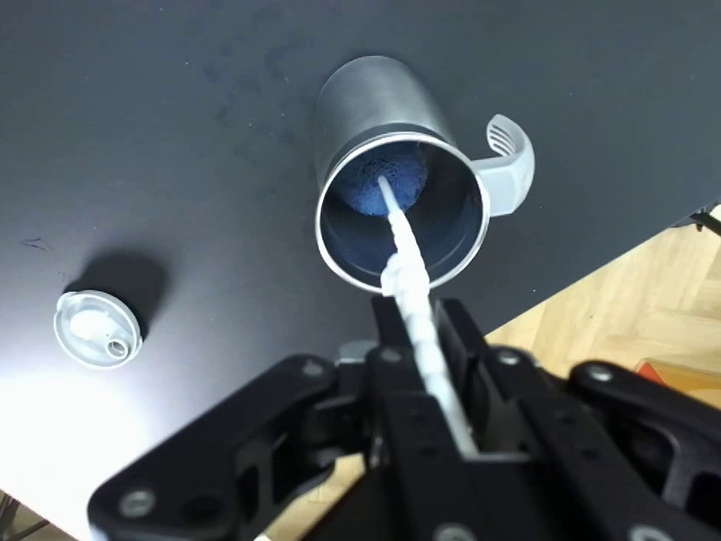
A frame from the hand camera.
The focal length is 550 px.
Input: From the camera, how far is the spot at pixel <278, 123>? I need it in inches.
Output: 18.6 in.
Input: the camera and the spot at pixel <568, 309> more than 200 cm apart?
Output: No.
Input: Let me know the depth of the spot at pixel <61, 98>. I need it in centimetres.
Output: 45.2 cm.
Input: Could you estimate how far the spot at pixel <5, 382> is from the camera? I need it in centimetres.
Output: 59.2 cm.
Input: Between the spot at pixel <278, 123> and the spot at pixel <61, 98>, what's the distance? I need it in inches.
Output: 7.3 in.
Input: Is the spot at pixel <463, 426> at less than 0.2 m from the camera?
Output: Yes.
